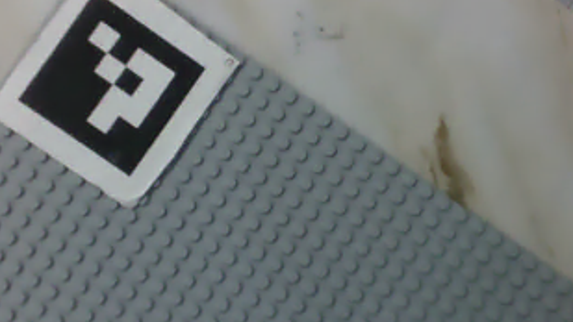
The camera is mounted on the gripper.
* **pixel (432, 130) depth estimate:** 32cm.
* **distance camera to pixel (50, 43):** 31cm.
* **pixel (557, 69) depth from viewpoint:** 33cm.
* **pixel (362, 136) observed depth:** 32cm.
